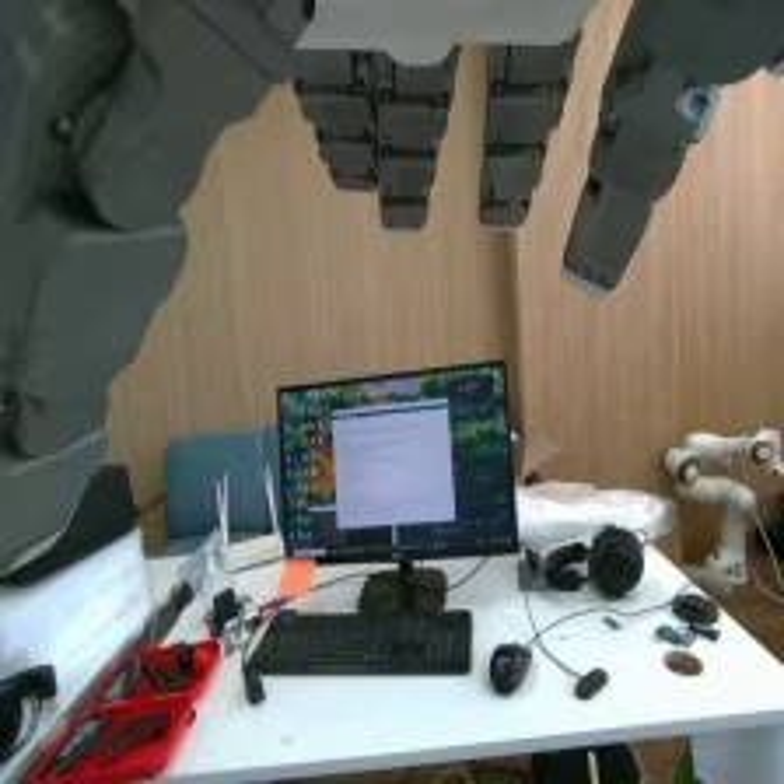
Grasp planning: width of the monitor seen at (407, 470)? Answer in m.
Close to 0.527 metres.

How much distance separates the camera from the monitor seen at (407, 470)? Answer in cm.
It's 109.2 centimetres away.

